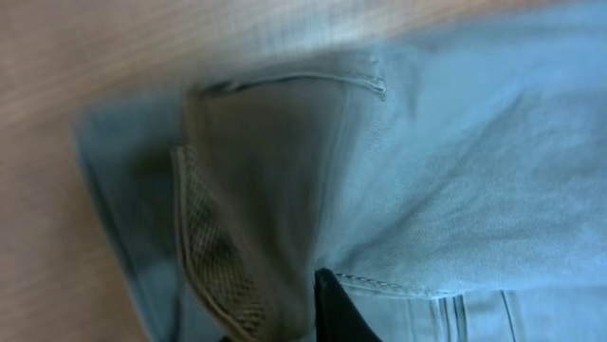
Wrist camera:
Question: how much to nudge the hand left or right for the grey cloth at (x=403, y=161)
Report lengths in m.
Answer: Right by 0.044 meters

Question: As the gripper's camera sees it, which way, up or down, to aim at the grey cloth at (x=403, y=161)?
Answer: Up

